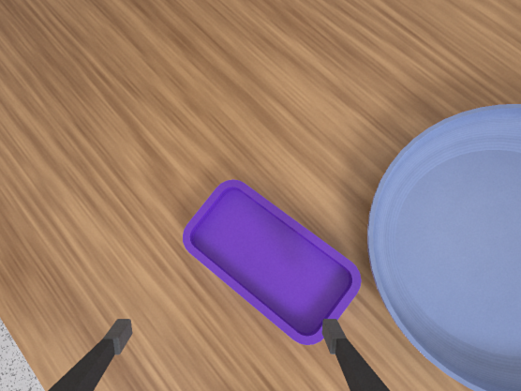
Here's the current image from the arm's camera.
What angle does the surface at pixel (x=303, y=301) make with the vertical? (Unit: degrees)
90 deg.
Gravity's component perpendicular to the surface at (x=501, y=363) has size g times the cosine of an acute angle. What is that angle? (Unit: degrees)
22 deg.
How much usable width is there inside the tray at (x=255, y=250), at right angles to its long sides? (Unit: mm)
47 millimetres.
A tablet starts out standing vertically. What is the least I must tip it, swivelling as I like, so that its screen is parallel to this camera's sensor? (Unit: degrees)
74 deg.
